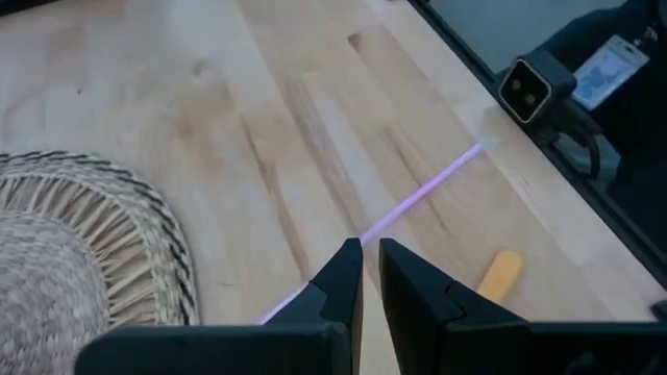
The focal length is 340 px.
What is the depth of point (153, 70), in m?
0.373
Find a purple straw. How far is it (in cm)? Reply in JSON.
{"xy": [411, 201], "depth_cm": 27.8}
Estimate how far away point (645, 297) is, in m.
0.233
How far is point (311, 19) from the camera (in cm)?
39.8
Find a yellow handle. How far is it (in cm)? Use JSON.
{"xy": [501, 276], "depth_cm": 24.0}
